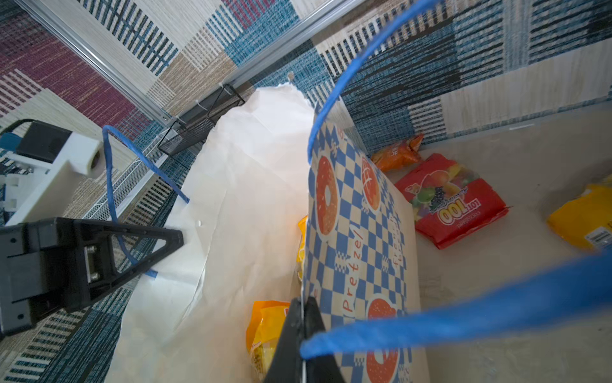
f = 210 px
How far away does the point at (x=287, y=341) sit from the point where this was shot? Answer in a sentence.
The camera sees the point at (x=287, y=341) at a depth of 0.069 m.
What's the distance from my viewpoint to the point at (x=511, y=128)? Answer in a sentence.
The distance from the camera to the point at (x=511, y=128) is 0.476 m.
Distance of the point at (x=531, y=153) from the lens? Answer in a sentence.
In this image, the depth of the point at (x=531, y=153) is roughly 0.418 m.
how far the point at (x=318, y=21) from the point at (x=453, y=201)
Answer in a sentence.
Taking depth into account, the point at (x=318, y=21) and the point at (x=453, y=201) are 0.404 m apart.
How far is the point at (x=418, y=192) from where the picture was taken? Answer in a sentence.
From where the picture was taken, the point at (x=418, y=192) is about 0.453 m away.
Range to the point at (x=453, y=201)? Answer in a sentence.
From the lens, the point at (x=453, y=201) is about 0.398 m away.
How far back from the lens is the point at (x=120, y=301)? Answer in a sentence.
The z-distance from the camera to the point at (x=120, y=301) is 0.672 m.
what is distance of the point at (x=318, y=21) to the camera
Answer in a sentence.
From the look of it, the point at (x=318, y=21) is 0.409 m from the camera.
